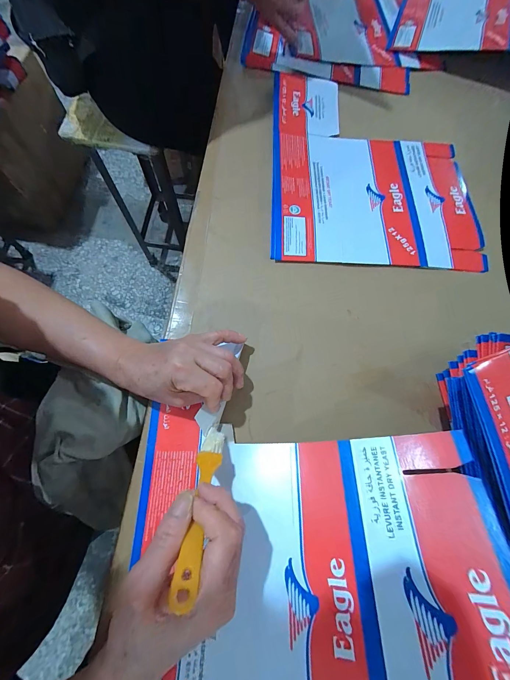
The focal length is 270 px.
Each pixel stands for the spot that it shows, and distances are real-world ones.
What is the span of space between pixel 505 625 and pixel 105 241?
138.5cm

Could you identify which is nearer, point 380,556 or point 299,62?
point 380,556

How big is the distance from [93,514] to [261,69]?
28.68 inches

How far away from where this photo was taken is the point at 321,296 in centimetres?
35.2

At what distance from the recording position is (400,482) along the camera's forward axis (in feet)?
0.742

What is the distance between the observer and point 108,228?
4.070 ft

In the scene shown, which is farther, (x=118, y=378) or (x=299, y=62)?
(x=299, y=62)

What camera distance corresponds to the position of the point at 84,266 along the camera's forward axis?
112.2 centimetres

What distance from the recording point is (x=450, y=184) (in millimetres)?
408

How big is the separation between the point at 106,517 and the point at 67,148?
1291mm

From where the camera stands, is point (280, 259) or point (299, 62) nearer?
point (280, 259)

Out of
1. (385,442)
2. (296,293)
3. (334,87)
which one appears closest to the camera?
(385,442)

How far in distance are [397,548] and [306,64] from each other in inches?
27.33

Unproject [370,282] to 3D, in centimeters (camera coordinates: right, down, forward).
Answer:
(14.9, -7.4, 35.3)

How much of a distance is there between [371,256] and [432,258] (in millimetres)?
84

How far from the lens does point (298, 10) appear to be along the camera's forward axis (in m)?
0.426

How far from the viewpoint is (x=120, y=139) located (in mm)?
604

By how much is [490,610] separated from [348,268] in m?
0.324

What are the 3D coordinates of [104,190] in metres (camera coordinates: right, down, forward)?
(-0.668, -0.661, 1.212)

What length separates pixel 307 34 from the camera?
1.520 feet

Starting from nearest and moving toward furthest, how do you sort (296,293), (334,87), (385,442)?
(385,442)
(296,293)
(334,87)

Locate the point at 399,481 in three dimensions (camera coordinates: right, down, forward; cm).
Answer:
(12.0, 11.7, 22.7)

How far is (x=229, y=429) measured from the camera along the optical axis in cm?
28.9
